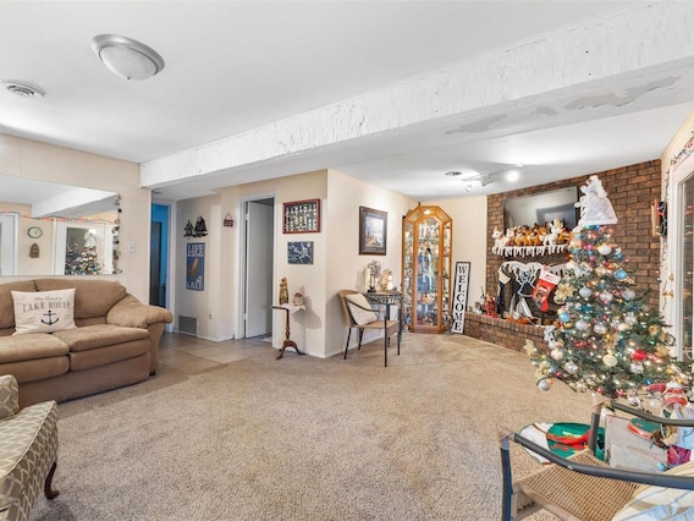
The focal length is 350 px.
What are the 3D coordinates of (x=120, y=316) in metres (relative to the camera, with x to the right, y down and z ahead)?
(-2.34, 0.57, 3.54)

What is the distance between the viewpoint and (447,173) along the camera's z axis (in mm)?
4529

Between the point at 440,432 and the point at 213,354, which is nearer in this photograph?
the point at 440,432

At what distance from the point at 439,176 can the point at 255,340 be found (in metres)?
3.46

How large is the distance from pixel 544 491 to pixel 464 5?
202 centimetres

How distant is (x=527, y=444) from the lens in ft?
3.94

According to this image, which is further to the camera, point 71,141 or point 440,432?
point 71,141

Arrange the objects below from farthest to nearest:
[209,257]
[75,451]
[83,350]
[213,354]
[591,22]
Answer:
[209,257] > [213,354] > [83,350] > [75,451] > [591,22]

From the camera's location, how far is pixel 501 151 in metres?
3.62

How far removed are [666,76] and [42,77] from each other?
3.61 metres

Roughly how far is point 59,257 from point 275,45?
3282 mm

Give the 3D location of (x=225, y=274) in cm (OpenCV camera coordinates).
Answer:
(-182, 21, 519)

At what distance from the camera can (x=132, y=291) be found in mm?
4191

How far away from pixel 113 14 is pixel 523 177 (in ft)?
15.0

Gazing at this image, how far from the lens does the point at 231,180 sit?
4.58 meters

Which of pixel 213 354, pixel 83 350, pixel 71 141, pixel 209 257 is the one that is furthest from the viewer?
pixel 209 257

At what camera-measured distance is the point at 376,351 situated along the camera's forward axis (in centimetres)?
469

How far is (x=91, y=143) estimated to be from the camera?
347cm

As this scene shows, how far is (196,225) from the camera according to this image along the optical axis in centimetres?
551

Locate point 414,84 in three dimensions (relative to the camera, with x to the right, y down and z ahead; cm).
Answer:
(43, -112, 227)

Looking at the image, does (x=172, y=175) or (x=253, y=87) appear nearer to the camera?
(x=253, y=87)

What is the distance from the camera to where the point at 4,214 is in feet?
10.4

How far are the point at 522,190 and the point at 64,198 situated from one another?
588 cm
